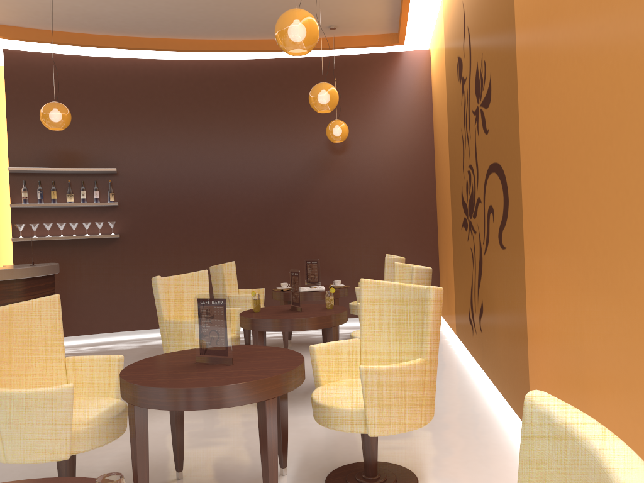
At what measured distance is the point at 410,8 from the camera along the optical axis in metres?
6.49

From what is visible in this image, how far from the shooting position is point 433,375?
2679mm

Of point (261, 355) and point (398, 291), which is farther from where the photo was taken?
point (398, 291)

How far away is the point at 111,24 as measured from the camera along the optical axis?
6905 mm

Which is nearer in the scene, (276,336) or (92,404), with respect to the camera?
(92,404)

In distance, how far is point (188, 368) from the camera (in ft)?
8.61

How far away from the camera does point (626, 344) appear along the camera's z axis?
1.88 m

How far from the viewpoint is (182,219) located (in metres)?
7.73

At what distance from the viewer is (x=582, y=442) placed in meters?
0.73

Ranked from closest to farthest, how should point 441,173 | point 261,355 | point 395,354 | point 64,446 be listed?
point 64,446
point 261,355
point 395,354
point 441,173

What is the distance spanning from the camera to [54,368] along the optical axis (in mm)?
2981

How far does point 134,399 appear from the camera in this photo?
2.37 meters

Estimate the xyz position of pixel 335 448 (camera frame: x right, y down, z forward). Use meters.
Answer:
(0.08, 1.24, 3.33)

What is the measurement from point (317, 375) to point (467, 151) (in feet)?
9.15

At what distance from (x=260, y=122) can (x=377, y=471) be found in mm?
5862

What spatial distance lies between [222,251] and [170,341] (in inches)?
139

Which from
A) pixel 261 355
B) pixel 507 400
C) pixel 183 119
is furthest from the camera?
pixel 183 119

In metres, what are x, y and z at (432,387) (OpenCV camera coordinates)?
(0.53, 0.70, 2.68)

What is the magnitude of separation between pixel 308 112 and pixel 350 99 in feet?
2.02

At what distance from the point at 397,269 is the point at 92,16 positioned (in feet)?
15.7

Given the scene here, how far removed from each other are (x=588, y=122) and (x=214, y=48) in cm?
635

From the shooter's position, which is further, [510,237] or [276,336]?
[276,336]

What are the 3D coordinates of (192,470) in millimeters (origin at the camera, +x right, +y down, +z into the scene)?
(-719, 1275, 3102)
